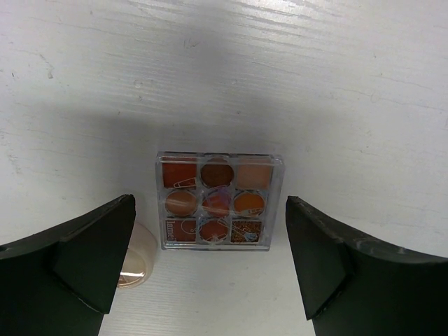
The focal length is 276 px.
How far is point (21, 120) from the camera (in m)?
0.143
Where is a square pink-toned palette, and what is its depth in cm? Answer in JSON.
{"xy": [217, 202], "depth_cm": 16.5}
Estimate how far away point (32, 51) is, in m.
0.127
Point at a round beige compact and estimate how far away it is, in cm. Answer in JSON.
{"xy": [135, 259], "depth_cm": 17.4}
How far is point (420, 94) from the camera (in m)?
0.142
